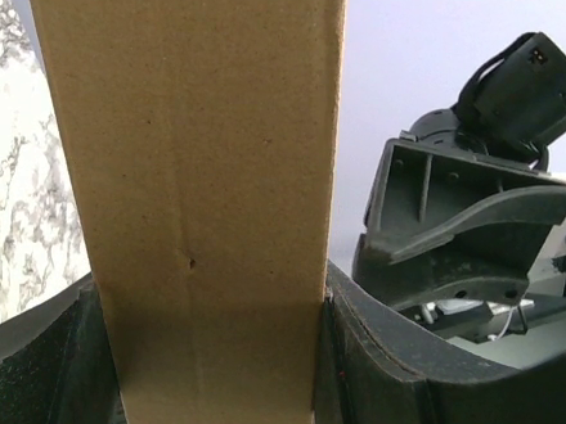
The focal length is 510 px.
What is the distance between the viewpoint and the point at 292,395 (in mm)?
124

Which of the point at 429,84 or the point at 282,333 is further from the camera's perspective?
the point at 429,84

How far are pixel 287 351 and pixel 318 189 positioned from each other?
43 mm

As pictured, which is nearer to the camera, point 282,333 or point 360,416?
point 360,416

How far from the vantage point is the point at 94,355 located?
10.5 centimetres

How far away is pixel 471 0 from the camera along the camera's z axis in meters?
0.730

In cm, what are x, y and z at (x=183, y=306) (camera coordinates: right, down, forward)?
(-2.1, 2.0, 10.7)

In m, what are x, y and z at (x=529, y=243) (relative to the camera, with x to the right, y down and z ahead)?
(0.139, 0.018, 0.297)

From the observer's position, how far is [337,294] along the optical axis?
11.0 cm

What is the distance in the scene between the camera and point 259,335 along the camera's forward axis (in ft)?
0.369

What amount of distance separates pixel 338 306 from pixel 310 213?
0.071ft

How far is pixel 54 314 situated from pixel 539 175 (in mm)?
258

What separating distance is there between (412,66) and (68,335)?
29.57 inches

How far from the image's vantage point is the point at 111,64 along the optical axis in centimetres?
7.9

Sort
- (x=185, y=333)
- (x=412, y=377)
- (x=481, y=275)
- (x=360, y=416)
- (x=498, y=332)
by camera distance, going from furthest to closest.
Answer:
1. (x=498, y=332)
2. (x=481, y=275)
3. (x=185, y=333)
4. (x=360, y=416)
5. (x=412, y=377)

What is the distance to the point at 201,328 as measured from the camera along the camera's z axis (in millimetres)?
110

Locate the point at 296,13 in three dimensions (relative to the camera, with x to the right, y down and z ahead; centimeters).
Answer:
(0.2, -3.0, 7.6)

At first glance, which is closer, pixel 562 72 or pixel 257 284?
pixel 257 284

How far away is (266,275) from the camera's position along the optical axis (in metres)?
0.103

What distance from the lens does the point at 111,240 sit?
97 mm

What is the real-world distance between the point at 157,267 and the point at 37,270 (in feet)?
1.410

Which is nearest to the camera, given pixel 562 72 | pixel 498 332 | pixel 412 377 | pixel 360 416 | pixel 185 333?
pixel 412 377

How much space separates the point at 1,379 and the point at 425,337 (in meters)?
0.066
